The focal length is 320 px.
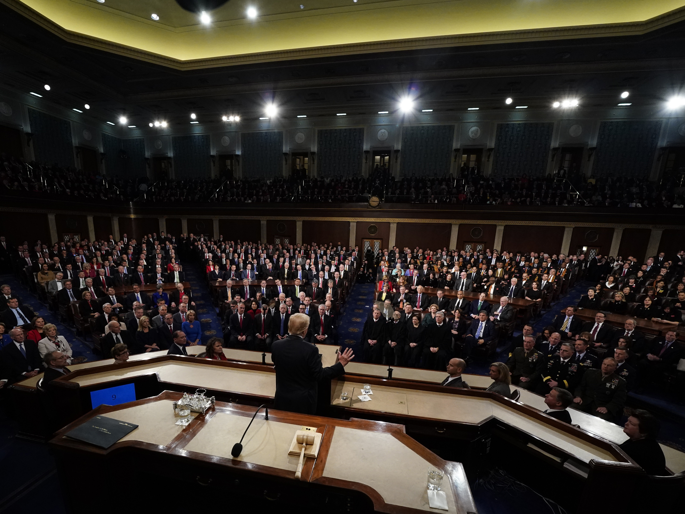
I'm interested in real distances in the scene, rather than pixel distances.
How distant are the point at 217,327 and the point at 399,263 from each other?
8223 millimetres

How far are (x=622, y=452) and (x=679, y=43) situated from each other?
638 inches

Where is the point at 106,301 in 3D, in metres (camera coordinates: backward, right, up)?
(-8.07, -6.36, -1.21)

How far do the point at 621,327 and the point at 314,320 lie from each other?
7.20 meters

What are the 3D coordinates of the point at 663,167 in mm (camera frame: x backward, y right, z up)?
(-19681, 17639, 4936)

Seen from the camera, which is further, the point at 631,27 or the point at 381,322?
the point at 631,27

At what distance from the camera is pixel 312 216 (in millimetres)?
19126

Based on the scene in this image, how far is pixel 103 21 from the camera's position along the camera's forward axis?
1224 cm

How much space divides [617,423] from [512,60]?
13904mm

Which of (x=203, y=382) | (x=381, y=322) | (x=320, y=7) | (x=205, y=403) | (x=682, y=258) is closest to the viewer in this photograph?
(x=205, y=403)

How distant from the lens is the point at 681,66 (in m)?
14.2

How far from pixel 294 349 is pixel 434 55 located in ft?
46.7

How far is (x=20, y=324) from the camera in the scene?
6.71 meters

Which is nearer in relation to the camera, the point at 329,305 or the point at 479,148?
the point at 329,305

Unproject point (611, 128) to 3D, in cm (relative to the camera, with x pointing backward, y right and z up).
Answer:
(-1968, 1494, 719)

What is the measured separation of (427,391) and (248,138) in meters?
22.3

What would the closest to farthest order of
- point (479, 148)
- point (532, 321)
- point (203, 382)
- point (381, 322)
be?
point (203, 382)
point (381, 322)
point (532, 321)
point (479, 148)

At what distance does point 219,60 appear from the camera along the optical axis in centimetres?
1427

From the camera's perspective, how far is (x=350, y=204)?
1866cm

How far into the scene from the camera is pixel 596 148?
65.2ft

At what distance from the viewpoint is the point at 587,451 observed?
11.0 feet

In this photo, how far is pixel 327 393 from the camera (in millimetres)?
3676

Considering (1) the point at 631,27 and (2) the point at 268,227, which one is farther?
(2) the point at 268,227
